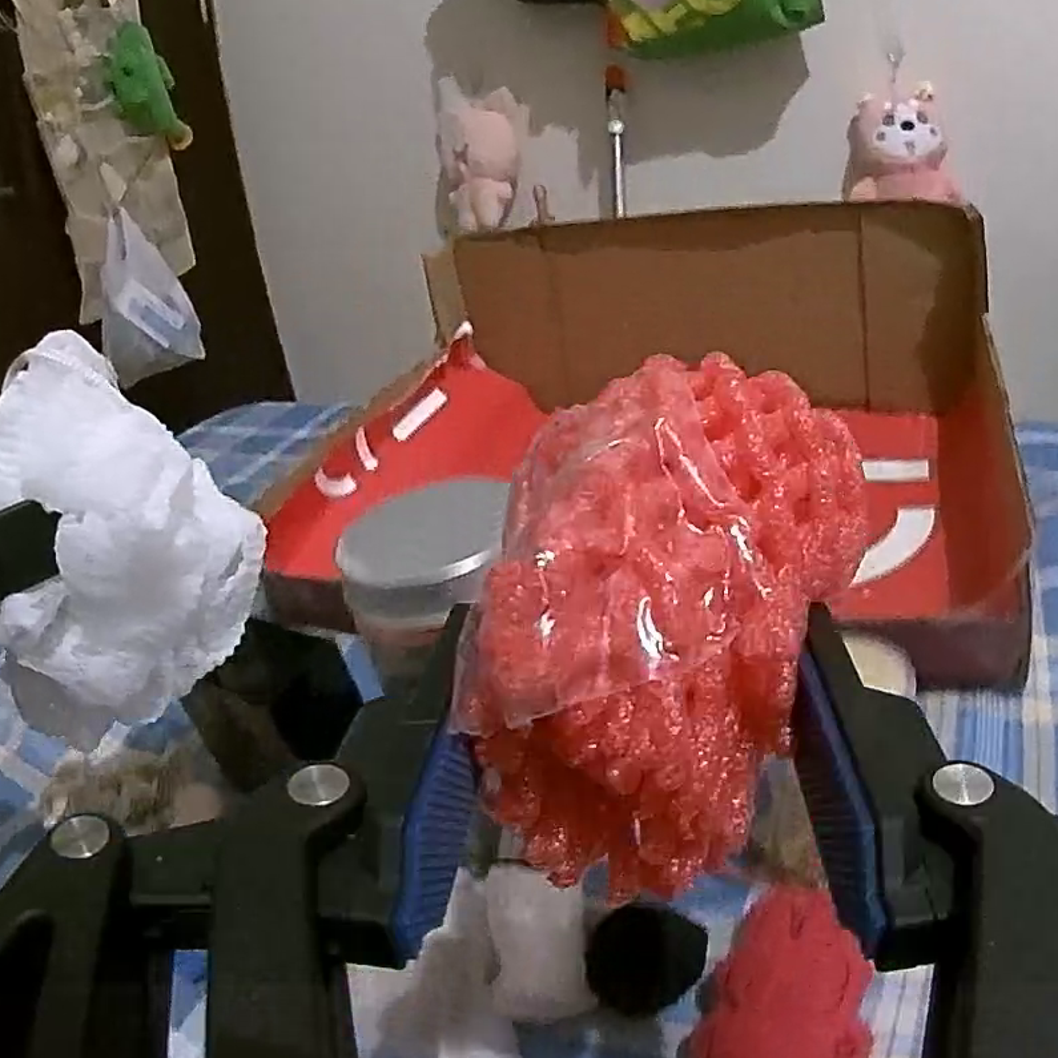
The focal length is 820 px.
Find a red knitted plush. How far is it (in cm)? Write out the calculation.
Pixel: (680, 519)
Endpoints: (496, 561), (795, 676)
Size in pixels = √((795 − 496)² + (676 − 561)²) = 320 px
Real size ≈ 3.8 cm
Distance = focal length × real size / size in pixels = 820 × 3.8 / 320 = 9.7 cm
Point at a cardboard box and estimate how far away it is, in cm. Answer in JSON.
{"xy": [865, 302], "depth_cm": 49.2}
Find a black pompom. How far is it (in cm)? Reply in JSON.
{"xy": [643, 952], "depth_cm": 18.2}
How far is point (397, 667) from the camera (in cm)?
20.5
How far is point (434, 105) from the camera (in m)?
1.495
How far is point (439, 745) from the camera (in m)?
0.085
